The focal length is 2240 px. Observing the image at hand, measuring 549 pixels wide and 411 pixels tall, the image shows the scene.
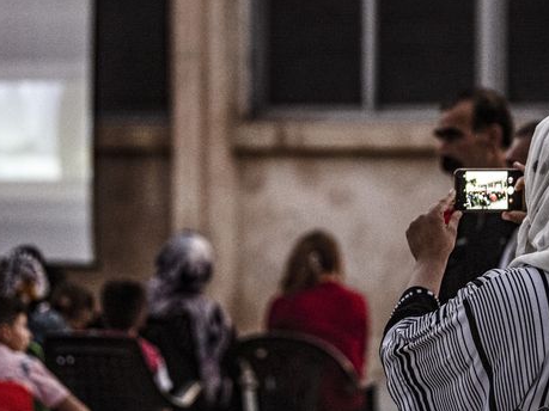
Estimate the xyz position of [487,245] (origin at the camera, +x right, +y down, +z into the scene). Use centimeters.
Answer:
(58, 11, 611)

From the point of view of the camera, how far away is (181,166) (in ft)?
58.0

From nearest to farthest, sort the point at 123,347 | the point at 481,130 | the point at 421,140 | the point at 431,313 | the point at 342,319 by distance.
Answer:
the point at 431,313
the point at 481,130
the point at 123,347
the point at 342,319
the point at 421,140

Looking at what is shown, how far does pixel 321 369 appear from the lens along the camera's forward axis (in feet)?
32.9

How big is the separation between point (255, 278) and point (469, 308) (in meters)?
13.9

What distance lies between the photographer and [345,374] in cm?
993

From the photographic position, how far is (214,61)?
17700mm

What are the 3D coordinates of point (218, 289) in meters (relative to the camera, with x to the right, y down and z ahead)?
(-0.45, 0.67, 17.78)

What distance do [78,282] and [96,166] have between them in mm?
961

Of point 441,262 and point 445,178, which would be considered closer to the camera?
point 441,262

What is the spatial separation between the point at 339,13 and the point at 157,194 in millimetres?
2085

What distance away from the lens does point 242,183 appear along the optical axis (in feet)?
58.8

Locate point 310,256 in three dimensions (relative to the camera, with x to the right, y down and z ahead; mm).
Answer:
(169, 240, 10557)

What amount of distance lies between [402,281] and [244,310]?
130 centimetres

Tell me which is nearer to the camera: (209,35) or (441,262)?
(441,262)

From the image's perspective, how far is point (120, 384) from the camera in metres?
9.04

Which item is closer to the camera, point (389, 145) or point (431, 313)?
point (431, 313)

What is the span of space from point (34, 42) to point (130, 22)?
0.94 m

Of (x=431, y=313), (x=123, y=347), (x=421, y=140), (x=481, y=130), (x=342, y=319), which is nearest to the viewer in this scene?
(x=431, y=313)

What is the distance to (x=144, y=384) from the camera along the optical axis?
9.03 m

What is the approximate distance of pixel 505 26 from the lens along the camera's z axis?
58.8 feet

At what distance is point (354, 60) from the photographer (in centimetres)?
1821

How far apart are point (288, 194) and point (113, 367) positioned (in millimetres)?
8940
